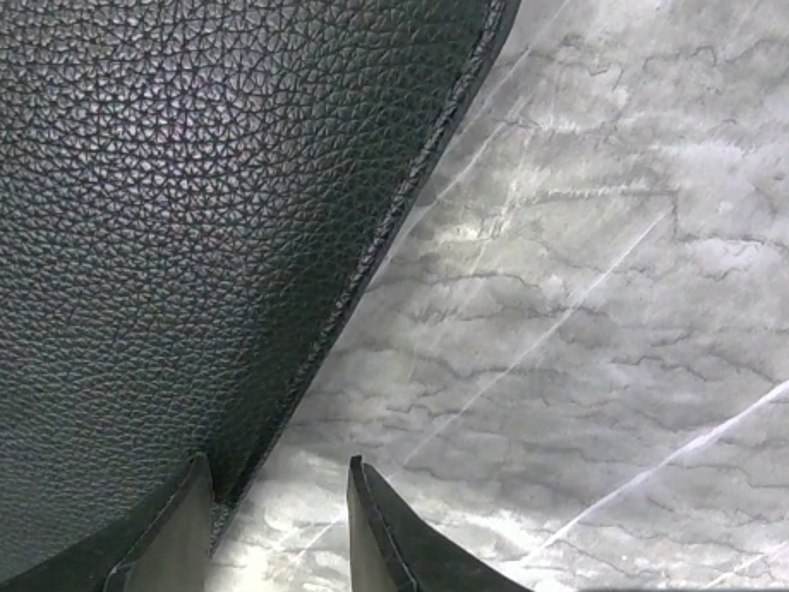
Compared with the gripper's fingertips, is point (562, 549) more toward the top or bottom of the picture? Bottom
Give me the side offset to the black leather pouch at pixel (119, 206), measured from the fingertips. Left 2.8 centimeters
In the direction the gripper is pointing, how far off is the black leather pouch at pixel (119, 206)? ~2.4 centimeters
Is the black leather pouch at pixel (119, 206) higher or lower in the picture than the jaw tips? Higher
